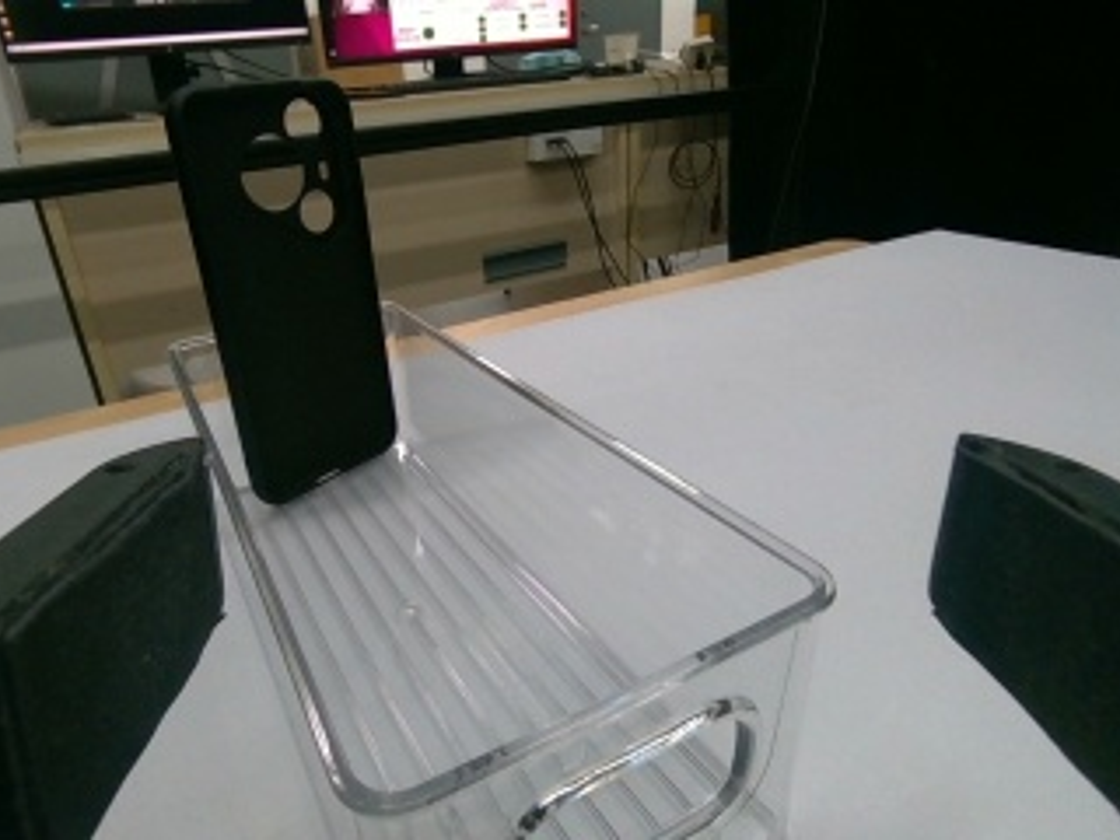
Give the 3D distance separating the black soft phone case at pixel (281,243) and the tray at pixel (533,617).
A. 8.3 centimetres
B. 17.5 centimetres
B
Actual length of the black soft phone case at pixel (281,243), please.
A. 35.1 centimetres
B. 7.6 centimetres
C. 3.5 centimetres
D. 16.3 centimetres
D
